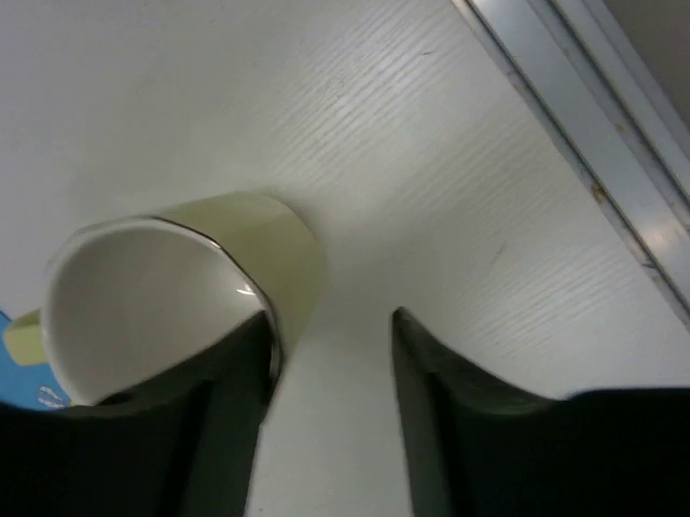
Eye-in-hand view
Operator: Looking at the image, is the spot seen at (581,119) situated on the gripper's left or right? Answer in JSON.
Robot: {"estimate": "right"}
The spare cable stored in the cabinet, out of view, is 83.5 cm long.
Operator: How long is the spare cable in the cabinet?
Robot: The spare cable in the cabinet is 83.5 cm long.
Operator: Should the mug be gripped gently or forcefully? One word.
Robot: Gently
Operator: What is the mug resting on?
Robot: The mug is on a pale, light-grey tabletop.
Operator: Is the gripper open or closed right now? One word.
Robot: Open
